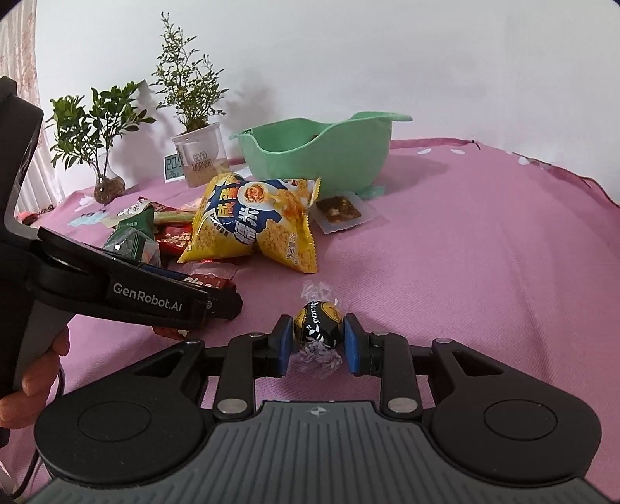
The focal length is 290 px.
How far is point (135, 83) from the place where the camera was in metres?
0.559

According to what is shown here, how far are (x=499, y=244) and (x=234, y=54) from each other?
62.7 cm

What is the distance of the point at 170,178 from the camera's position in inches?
26.44

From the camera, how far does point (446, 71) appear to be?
466 mm

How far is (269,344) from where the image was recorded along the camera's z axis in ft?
0.330

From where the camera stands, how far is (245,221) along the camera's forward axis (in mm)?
216

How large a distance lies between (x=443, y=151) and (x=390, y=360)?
49.5 centimetres

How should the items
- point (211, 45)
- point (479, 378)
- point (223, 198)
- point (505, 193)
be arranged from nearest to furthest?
point (479, 378) → point (223, 198) → point (505, 193) → point (211, 45)

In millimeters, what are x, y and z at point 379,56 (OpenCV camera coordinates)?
(124, -393, 480)

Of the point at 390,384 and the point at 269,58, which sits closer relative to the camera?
the point at 390,384

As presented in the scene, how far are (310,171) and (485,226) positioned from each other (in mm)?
176

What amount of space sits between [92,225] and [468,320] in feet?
2.257

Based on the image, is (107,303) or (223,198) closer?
(107,303)

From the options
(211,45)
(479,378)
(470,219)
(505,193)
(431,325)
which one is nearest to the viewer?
(479,378)

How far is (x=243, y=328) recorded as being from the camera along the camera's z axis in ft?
0.593

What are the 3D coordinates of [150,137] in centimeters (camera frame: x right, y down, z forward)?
(-45.6, -31.1, 64.6)

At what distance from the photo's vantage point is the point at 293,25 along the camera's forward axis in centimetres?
46.7

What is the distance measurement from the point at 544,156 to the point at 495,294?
368 mm

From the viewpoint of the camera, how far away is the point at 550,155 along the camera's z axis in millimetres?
334

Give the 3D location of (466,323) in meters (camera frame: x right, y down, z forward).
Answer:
(0.088, 0.042, 0.152)

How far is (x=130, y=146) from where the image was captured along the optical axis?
2.186 ft

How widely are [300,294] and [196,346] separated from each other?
0.122 m

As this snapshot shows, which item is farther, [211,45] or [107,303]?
[211,45]
